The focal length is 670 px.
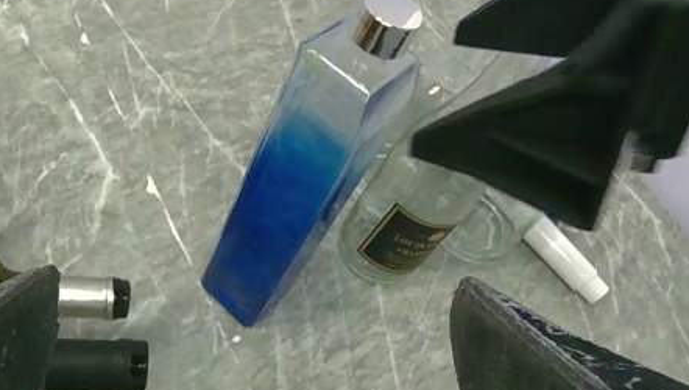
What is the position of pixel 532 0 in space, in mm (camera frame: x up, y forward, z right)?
(91, 326, 87)

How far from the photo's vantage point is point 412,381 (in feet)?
1.940

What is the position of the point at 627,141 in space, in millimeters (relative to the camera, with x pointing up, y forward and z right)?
(18, 239, 96)

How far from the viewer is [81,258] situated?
54.1 cm

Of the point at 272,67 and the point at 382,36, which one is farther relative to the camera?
the point at 272,67

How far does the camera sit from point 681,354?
733 millimetres

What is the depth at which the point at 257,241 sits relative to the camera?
482 mm

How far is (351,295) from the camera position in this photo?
62.0 centimetres

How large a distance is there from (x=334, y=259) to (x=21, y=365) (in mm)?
516

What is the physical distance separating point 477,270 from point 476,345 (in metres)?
0.577

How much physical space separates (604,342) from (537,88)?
0.528m

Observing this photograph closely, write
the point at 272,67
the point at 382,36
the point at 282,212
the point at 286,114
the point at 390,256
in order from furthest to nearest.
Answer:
the point at 272,67 → the point at 390,256 → the point at 282,212 → the point at 286,114 → the point at 382,36

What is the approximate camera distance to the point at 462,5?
0.977 meters

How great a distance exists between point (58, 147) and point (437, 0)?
22.89 inches

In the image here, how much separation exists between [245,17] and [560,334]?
29.00 inches

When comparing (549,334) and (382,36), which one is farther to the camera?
(382,36)

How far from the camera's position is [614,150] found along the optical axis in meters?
0.249

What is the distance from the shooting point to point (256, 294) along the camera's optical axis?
52.3cm

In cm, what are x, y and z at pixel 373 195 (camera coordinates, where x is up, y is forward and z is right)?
(-0.1, 57.8, 2.3)

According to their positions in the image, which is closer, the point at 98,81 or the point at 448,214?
the point at 448,214

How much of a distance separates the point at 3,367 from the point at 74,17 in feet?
2.159

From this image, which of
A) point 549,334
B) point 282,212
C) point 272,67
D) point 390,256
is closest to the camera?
point 549,334

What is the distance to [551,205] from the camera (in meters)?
0.274
